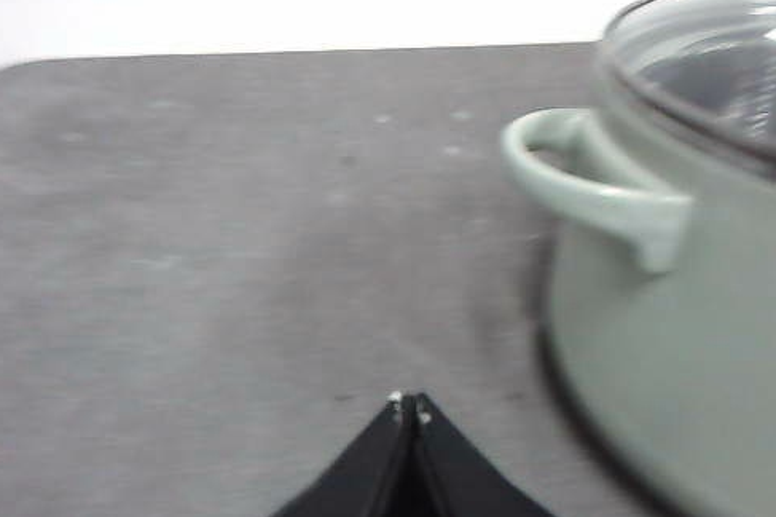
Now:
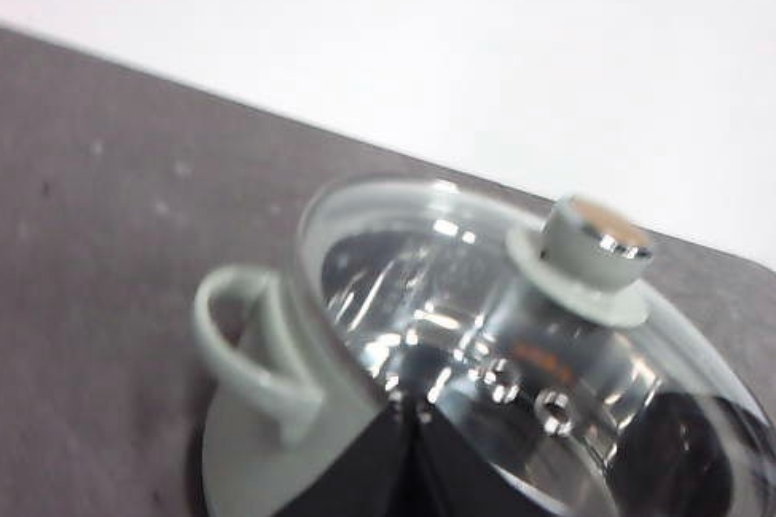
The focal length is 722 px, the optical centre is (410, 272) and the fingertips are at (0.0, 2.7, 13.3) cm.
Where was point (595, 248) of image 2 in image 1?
out of view
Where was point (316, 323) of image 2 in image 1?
[656, 118]
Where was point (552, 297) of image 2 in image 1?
out of view
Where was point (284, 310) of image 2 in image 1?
[610, 132]
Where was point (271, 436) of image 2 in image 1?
[630, 263]
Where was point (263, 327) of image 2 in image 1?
[591, 156]
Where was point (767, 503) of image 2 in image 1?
out of view
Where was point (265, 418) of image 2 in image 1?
[616, 241]
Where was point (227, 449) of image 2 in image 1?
[581, 307]
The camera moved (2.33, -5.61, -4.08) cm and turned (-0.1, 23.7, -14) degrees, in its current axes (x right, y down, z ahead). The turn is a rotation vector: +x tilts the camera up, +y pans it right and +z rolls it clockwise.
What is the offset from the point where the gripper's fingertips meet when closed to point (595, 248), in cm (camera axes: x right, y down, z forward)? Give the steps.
Match in image 1: out of view, so can't triangulate
Estimated depth ~ 29.0 cm
Right of the camera = (x - centre x) * depth / focal length = (595 - 410) * 29.0 / 722 = 7.4 cm
Down from the camera = (y - centre y) * depth / focal length = (248 - 272) * 29.0 / 722 = -1.0 cm
Offset = (right, down, depth) - fingertips = (7.4, -1.0, 29.0) - (0.0, 2.7, 13.3) = (7.4, -3.7, 15.7) cm
Between the fingers? no
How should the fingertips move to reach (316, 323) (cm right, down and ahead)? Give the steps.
Match in image 1: (656, 118)
Lens distortion: small
Without the rotation = (656, 118) rotated by (0.1, -23.7, 14) degrees = (379, 151)
Shift in y = 151 - 323 = -172 px
Pixels from centre = 151 - 272 = -121 px
Depth = (focal length * move down - pixels from centre * move ahead) / shift = (722 * (-5.61) - (-121) * (-4.08)) / (-172) = (-4050.42 - 493.68) / (-172) = -4544.1 / (-172) = 26.4 cm
Right of the camera = (x - centre x) * depth / focal length = (316 - 410) * 26.4 / 722 = -3.4 cm
Down from the camera = (y - centre y) * depth / focal length = (323 - 272) * 26.4 / 722 = 1.9 cm
Offset = (right, down, depth) - fingertips = (-3.4, 1.9, 26.4) - (0.0, 2.7, 13.3) = (-3.4, -0.8, 13.1) cm
Between the fingers? no
